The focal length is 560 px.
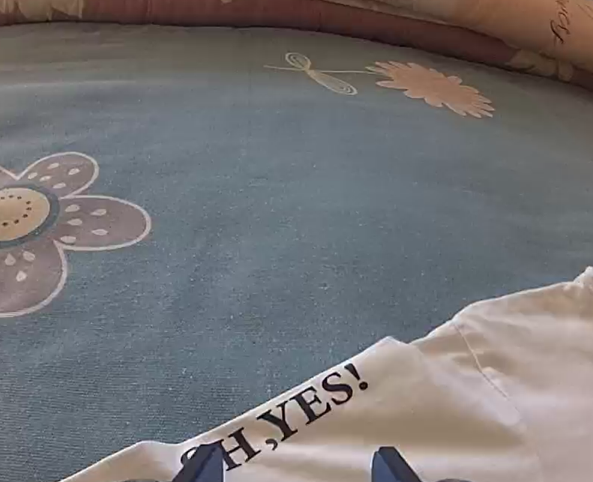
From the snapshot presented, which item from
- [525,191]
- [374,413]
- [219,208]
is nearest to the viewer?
[374,413]

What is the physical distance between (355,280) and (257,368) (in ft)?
0.280

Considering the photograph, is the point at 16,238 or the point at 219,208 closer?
the point at 16,238

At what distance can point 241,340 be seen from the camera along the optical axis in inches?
10.23

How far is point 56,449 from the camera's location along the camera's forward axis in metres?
0.196

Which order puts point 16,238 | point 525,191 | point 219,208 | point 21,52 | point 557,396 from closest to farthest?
point 557,396 < point 16,238 < point 219,208 < point 525,191 < point 21,52

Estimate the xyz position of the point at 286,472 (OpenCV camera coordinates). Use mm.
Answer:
(-4, 88, 200)

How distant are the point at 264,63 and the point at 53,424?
0.478 m

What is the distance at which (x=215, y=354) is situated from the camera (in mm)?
250

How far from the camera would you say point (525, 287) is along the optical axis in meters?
0.329

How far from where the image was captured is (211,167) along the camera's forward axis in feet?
1.259

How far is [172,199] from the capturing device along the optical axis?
348 mm

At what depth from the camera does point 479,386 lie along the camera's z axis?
24.9 centimetres

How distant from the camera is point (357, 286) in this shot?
0.992ft

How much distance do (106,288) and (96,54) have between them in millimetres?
394

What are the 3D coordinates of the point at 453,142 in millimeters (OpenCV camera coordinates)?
(141, -93, 491)

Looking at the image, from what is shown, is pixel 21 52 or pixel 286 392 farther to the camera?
pixel 21 52

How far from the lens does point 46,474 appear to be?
0.186 meters

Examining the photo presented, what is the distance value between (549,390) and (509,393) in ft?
0.091

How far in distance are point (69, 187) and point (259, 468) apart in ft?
0.767

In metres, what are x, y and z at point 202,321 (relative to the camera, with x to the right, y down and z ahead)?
(-0.046, 0.039, 0.267)

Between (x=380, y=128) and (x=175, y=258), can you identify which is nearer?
(x=175, y=258)
